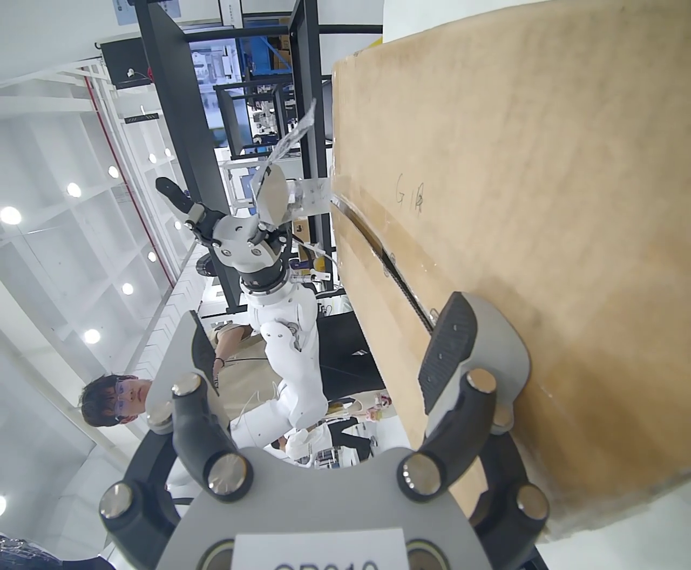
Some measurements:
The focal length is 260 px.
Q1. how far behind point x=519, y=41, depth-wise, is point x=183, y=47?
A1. approx. 58.6 centimeters

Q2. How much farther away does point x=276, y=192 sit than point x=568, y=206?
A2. approx. 19.5 centimeters

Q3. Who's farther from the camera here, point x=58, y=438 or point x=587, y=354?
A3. point x=58, y=438

